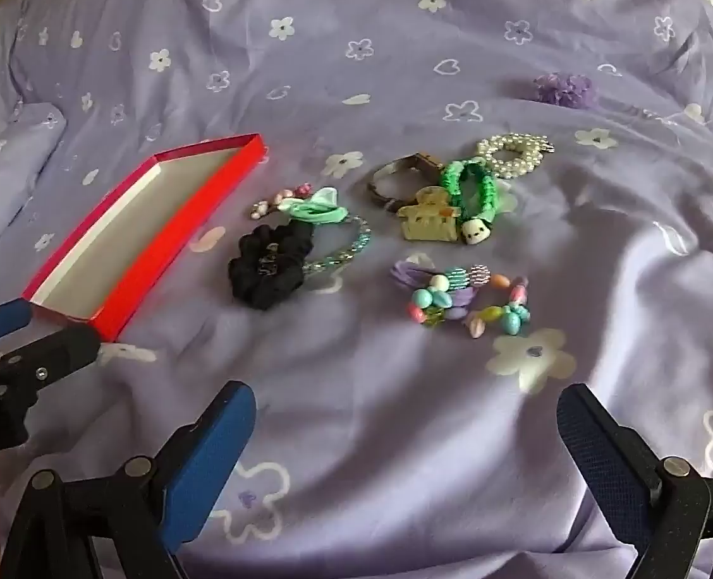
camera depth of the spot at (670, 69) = 0.364 m.
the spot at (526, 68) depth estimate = 0.428 m.
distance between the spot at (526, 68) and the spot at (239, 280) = 0.457 m.
